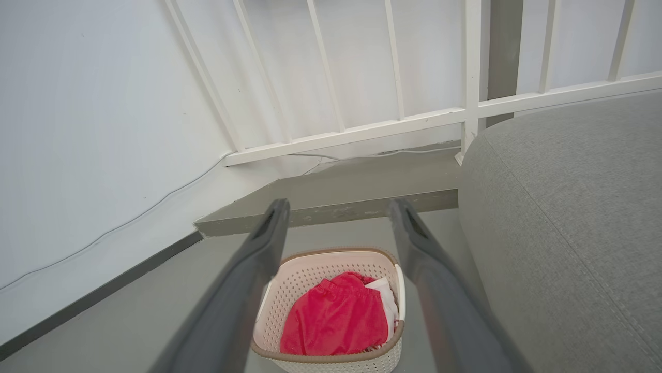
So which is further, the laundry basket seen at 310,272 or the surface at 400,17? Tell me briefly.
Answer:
The farther one is the surface at 400,17.
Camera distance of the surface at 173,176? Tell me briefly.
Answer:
86.9 cm.
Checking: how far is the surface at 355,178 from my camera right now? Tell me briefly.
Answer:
Its depth is about 93.6 cm.
